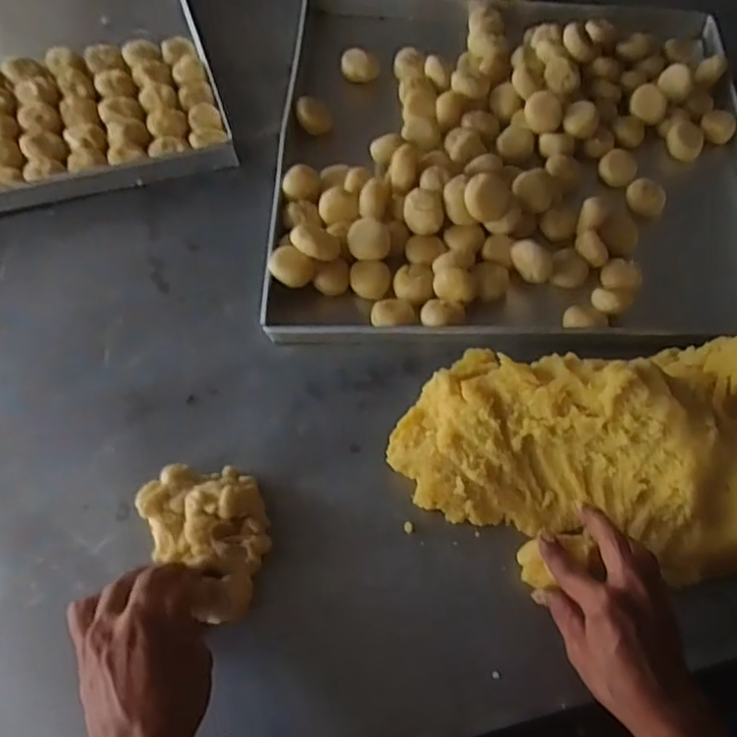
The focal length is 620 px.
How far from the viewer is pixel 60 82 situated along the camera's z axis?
836mm

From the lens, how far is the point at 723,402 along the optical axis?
47.1cm

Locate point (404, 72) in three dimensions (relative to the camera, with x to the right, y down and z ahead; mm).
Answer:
(53, -325, 815)

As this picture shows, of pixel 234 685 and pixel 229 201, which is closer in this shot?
pixel 234 685

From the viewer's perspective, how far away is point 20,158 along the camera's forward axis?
77.0 centimetres

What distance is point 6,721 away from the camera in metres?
0.454

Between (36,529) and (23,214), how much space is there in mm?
347

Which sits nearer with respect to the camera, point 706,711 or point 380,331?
point 706,711

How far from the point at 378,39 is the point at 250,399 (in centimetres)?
52.3

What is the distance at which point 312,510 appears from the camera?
0.535 m

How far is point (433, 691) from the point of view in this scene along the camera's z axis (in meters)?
0.420

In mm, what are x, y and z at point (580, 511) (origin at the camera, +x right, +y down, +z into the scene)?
(160, 107, 443)

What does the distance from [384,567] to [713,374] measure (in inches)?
12.47

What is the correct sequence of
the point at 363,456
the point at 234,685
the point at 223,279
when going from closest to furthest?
the point at 234,685, the point at 363,456, the point at 223,279

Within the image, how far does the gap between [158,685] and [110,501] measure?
21.1 cm

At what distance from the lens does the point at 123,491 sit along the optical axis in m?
0.563

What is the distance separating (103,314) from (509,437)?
16.20 inches

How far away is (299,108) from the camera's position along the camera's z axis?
780 mm

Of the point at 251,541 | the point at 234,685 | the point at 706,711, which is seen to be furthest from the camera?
the point at 251,541

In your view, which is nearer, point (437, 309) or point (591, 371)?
point (591, 371)

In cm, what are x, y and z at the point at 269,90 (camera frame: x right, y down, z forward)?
(-9.9, -30.1, 84.5)

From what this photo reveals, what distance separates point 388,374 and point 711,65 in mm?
569

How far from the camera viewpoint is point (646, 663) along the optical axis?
0.345m
